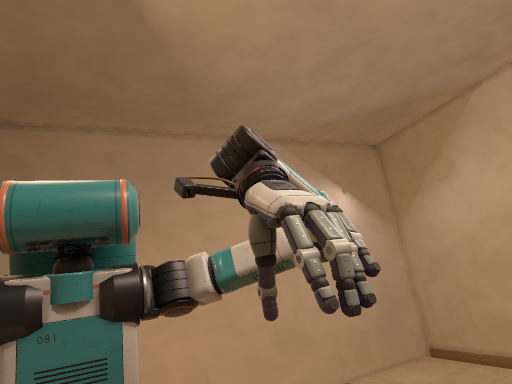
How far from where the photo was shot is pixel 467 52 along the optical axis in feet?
9.189

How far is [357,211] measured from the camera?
4086mm

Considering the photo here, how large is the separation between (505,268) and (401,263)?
114.0 centimetres

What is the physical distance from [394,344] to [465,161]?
7.047 ft

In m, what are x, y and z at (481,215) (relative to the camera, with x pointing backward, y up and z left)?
(-3.313, -0.237, -2.273)

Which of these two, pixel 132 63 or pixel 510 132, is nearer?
pixel 132 63

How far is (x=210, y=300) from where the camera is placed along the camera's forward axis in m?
0.707

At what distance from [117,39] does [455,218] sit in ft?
11.837

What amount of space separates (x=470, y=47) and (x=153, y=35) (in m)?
2.534

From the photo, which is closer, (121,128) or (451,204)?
(121,128)

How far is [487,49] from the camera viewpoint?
2801mm

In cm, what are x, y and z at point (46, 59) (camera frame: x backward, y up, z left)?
(-219.2, 88.4, 139.8)

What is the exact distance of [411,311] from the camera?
12.902 feet

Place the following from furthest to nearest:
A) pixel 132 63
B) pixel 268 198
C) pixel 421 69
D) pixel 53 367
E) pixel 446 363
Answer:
pixel 446 363
pixel 421 69
pixel 132 63
pixel 53 367
pixel 268 198

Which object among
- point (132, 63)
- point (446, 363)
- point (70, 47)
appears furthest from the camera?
point (446, 363)

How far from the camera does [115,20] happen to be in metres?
1.974

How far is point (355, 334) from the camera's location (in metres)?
3.539

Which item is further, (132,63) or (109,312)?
(132,63)

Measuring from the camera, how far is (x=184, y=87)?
8.860 ft

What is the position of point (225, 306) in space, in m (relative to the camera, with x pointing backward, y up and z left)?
(-3.090, -1.077, 0.287)

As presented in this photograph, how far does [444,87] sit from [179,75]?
103.02 inches

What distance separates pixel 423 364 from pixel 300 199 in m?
4.153

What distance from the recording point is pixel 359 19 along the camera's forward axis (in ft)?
7.393
